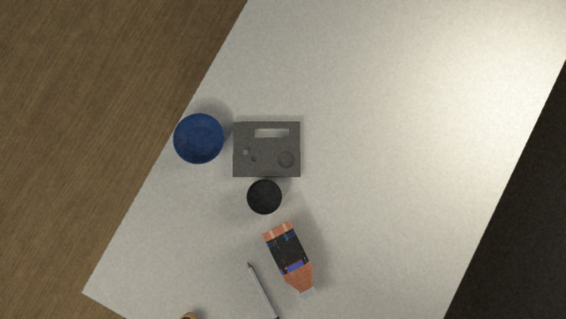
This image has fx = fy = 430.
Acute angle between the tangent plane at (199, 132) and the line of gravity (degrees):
90
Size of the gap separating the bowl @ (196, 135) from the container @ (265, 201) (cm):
8.5
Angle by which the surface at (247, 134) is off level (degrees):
0
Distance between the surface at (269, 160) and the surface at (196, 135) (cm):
15.4
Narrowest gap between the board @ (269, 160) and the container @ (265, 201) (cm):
0.6
